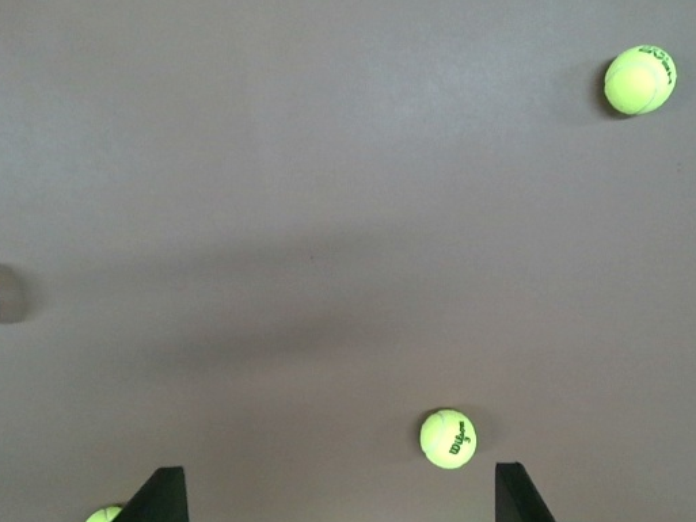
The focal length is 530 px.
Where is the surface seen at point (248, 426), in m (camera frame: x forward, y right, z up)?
(0.679, -0.128, -0.215)

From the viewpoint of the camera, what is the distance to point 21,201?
2.078 feet

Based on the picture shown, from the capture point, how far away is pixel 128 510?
4.82 inches

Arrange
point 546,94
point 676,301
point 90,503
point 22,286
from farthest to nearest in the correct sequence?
point 90,503 → point 22,286 → point 676,301 → point 546,94

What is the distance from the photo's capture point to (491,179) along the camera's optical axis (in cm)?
58.7

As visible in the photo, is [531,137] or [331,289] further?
[331,289]

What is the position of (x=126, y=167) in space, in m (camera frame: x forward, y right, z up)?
(0.615, -0.251, 0.106)

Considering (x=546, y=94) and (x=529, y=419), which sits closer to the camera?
(x=546, y=94)

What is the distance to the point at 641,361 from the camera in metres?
0.621

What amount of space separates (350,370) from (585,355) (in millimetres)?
290

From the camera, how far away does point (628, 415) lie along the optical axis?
2.090 feet

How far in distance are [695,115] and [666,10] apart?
11.5 centimetres

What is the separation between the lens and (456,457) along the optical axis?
0.606m

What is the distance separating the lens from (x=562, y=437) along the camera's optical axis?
65.1cm

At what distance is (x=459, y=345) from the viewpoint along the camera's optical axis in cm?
63.4

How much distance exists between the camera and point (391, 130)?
0.583 m

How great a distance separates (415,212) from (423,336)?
0.502 ft

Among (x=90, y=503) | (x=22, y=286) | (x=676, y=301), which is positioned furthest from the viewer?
(x=90, y=503)

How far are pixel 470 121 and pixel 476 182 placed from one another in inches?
2.64

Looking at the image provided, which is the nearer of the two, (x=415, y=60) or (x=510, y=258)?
(x=415, y=60)

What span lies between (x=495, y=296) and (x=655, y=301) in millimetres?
192

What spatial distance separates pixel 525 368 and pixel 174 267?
0.444m

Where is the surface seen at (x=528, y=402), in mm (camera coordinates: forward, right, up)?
(643, 228, -178)
